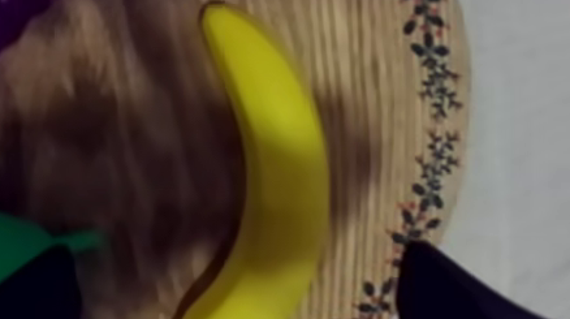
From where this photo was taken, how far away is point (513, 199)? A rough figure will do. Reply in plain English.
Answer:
The depth of point (513, 199) is 260 millimeters.
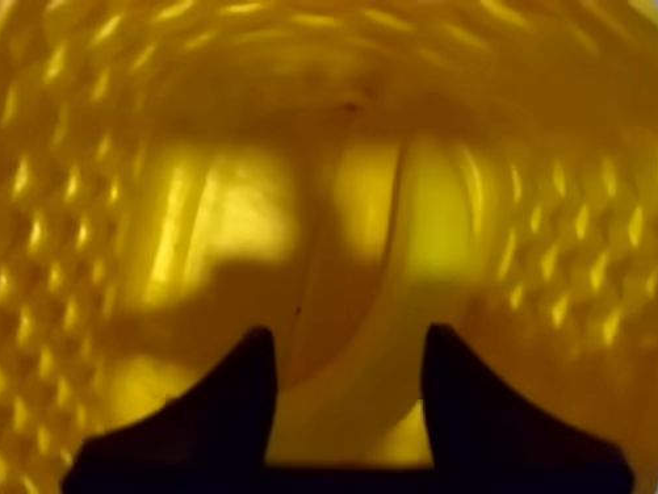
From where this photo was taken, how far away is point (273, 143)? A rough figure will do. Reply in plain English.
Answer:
The depth of point (273, 143) is 188 millimeters.
